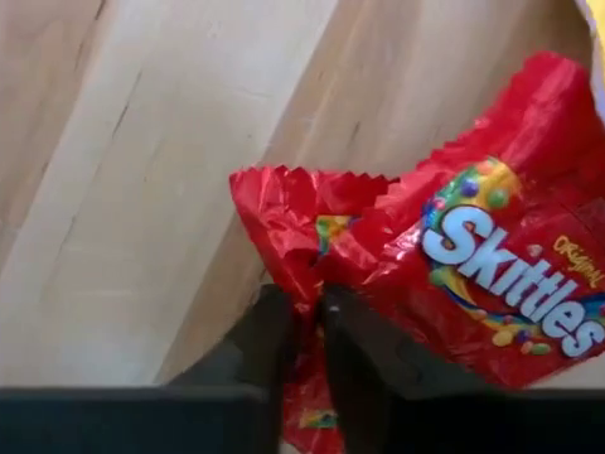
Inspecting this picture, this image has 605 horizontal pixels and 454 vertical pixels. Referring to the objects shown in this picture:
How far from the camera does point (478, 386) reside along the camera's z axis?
0.195 ft

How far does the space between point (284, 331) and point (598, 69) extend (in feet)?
0.267

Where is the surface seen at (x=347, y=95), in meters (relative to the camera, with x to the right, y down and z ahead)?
(0.010, -0.031, 0.097)

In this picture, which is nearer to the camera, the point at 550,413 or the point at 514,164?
the point at 550,413

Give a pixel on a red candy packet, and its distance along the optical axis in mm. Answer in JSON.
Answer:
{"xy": [490, 273], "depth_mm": 91}

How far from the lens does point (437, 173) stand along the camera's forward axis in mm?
89

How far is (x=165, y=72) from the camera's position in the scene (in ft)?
0.280

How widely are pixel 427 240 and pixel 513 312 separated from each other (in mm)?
26

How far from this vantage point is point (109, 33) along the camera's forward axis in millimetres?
81

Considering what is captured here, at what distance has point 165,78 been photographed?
0.281 ft

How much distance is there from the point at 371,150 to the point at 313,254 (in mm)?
31

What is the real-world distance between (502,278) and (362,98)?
51 millimetres

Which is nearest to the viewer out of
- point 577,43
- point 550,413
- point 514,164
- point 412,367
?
point 550,413

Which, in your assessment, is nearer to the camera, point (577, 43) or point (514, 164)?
point (514, 164)

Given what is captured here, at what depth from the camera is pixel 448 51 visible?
0.101 metres

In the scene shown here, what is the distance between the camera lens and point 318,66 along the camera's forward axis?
9.4 cm

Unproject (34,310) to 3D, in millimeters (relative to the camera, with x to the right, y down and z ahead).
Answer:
(-62, 19, 89)

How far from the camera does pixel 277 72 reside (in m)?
0.092
